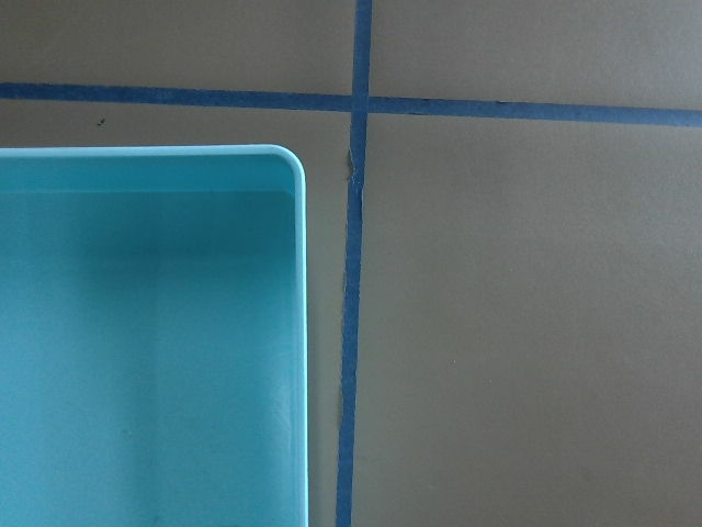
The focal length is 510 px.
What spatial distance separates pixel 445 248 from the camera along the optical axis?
32.6 centimetres

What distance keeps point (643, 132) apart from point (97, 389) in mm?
387

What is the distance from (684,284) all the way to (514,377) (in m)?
0.127

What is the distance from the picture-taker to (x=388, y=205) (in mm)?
324

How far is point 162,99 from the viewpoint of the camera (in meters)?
0.317

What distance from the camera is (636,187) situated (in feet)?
1.073

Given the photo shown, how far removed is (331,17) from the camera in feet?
1.039

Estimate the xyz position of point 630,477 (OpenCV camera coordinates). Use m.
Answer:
(0.185, 0.144, 0.337)

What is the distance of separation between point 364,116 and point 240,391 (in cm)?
19.2

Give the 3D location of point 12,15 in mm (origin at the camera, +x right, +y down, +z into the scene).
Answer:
(-211, -153, 312)

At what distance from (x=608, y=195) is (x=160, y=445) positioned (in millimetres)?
330

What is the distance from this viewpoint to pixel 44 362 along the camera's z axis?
12.68 inches

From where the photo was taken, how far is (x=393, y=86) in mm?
320

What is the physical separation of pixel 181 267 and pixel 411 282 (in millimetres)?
147

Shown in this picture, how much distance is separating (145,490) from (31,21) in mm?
304

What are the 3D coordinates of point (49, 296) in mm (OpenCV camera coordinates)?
(-191, 22, 320)

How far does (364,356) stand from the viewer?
0.329m

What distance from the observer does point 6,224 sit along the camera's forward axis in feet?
1.041
